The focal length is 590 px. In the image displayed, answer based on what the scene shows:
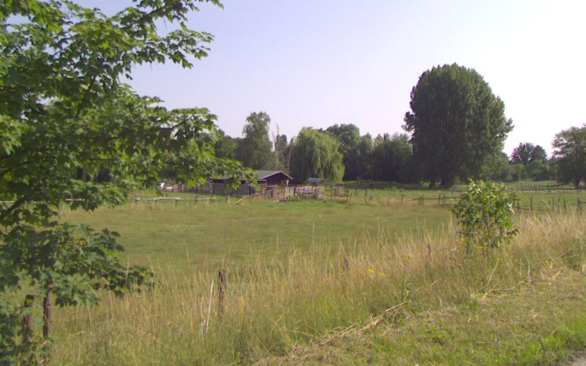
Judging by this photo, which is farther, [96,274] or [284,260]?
[284,260]

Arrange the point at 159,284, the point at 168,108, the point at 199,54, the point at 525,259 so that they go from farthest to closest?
the point at 159,284 > the point at 525,259 > the point at 199,54 > the point at 168,108

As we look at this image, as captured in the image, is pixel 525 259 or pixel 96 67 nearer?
pixel 96 67

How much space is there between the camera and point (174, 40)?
19.3ft

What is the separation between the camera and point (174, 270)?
2015cm

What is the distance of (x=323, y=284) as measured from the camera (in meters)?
16.4

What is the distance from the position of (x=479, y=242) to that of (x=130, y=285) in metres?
10.8

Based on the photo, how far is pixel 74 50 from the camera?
473 centimetres

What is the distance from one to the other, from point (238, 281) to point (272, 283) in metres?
1.28

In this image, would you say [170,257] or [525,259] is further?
[170,257]

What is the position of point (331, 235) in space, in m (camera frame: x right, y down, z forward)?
(1.99, 2.81, 34.18)

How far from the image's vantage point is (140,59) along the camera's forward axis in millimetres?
5648

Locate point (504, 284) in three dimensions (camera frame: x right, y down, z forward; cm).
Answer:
(304, 143, 931)

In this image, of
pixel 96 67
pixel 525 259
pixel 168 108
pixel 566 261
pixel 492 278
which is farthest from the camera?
pixel 566 261

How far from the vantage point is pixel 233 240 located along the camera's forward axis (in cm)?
3000

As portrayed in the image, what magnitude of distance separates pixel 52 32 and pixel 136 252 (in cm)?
2213

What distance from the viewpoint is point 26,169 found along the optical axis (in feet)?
17.1

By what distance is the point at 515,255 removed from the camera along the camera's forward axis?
10.8 m

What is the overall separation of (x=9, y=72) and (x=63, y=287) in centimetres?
1384

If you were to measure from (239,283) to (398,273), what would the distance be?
31.9 ft

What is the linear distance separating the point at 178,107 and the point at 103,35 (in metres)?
1.94

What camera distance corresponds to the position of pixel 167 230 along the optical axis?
34.9 meters

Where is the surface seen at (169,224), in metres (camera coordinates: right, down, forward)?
(-8.26, 2.70, 38.80)
